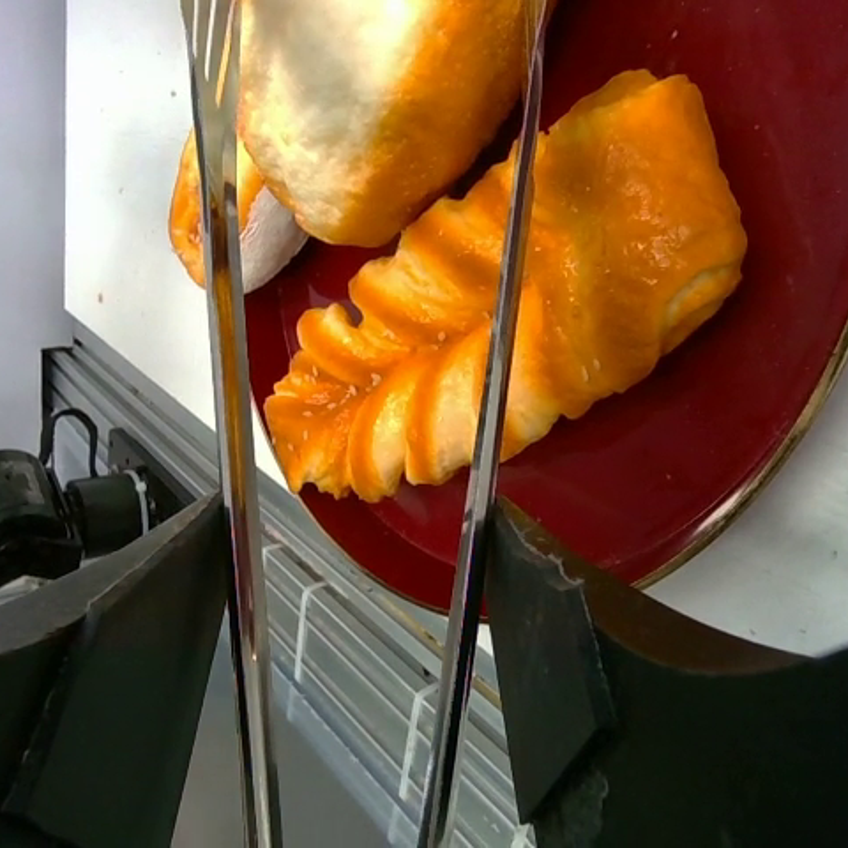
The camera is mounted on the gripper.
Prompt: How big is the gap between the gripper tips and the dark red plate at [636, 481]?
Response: 11 cm

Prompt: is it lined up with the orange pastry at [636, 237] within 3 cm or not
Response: nope

